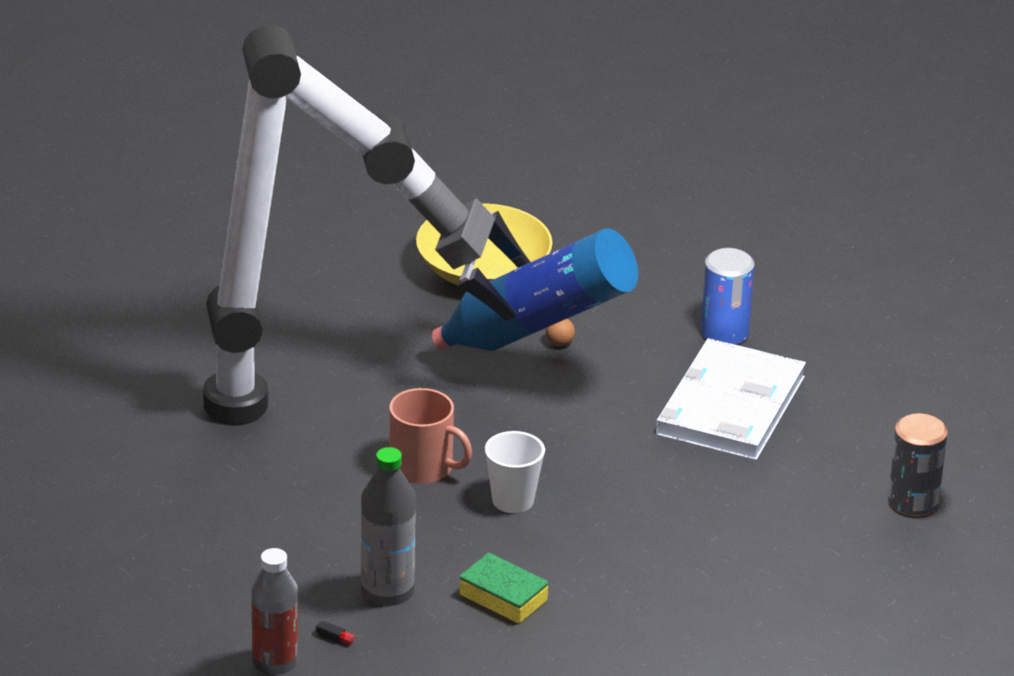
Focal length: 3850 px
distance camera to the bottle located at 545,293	16.5ft.
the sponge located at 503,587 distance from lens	15.6ft.
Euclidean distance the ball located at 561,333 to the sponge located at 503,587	1.8ft.
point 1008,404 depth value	16.9ft.
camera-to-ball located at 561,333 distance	17.1ft.
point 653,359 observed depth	17.1ft.
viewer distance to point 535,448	16.2ft.
